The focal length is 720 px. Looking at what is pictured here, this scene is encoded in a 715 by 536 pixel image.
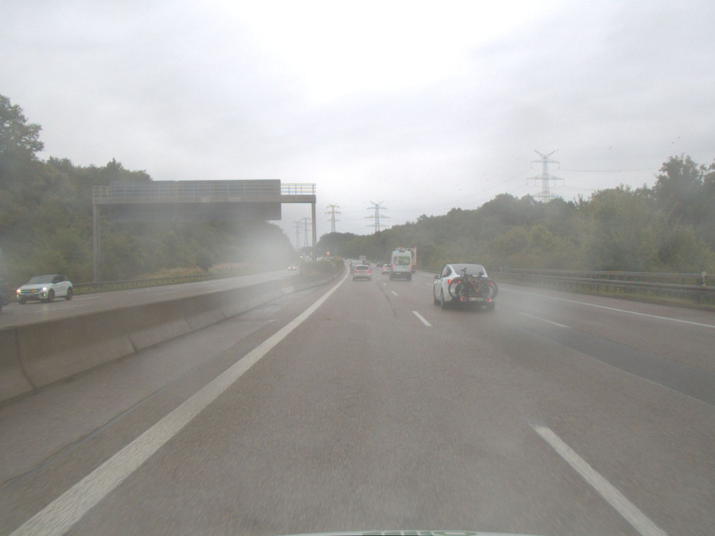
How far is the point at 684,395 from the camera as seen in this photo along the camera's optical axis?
28.4 ft

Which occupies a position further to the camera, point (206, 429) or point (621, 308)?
point (621, 308)

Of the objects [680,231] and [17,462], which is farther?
[680,231]

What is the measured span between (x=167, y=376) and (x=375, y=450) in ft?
15.7

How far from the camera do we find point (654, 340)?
15076 millimetres

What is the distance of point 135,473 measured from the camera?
17.8 feet

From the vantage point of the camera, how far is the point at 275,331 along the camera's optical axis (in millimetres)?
16860

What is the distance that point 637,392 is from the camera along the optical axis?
28.5 ft

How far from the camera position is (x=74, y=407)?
791cm

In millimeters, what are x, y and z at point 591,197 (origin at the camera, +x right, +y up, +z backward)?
(21618, 6170, -65824)

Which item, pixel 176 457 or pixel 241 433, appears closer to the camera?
pixel 176 457

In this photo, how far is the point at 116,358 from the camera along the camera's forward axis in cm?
1178

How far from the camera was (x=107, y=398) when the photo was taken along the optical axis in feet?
28.0

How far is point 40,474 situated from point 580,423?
15.8 ft

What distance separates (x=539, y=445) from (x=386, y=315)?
16.6 metres

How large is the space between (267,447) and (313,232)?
191 ft

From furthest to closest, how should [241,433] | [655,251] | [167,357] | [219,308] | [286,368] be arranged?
[655,251], [219,308], [167,357], [286,368], [241,433]

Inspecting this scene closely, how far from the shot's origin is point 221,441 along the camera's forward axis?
6310mm

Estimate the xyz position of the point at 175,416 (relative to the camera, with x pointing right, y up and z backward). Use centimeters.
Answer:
(-186, -145, -747)

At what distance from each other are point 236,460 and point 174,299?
10912 mm

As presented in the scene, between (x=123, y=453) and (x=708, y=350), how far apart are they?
440 inches

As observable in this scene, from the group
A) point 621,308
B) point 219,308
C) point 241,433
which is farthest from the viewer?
point 621,308

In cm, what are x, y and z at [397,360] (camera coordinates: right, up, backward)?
(68, -146, -1199)
